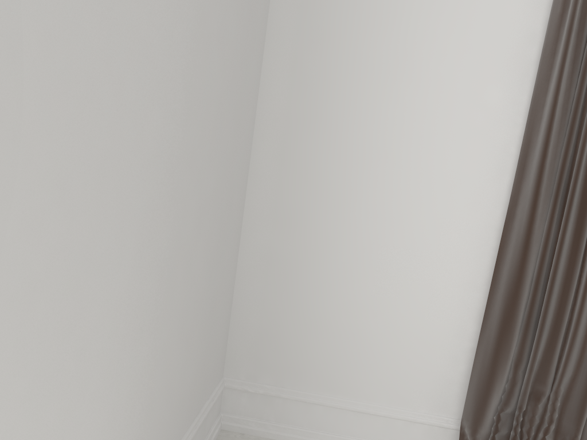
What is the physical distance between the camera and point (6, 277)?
0.64 m

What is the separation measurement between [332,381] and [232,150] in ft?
3.27

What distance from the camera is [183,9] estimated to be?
3.56ft

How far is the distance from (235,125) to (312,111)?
0.39 meters

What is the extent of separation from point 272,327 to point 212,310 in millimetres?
371

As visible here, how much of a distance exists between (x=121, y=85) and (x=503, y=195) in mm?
1488

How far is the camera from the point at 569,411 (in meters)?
1.80

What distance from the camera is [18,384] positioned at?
696mm

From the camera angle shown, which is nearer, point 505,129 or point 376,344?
point 505,129

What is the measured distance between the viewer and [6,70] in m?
0.58

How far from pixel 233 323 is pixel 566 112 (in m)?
1.45

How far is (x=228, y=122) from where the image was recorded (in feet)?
5.20

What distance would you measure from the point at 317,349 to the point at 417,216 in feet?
2.15

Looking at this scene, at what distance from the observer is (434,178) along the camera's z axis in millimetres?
1910

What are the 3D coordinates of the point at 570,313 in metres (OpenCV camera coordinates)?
(0.98, 0.33, 1.80)

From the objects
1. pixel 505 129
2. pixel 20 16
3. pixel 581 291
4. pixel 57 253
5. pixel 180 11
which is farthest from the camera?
pixel 505 129

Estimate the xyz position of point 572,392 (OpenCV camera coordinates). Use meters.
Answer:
(0.99, 0.61, 1.80)

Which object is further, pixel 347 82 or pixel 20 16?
pixel 347 82

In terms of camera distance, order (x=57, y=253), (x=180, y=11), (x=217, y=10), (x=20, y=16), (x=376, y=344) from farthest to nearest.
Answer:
1. (x=376, y=344)
2. (x=217, y=10)
3. (x=180, y=11)
4. (x=57, y=253)
5. (x=20, y=16)

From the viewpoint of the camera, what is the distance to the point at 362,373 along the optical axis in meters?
2.00

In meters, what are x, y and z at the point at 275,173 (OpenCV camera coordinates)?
(-0.07, -0.18, 1.98)

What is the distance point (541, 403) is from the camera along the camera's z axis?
182 centimetres
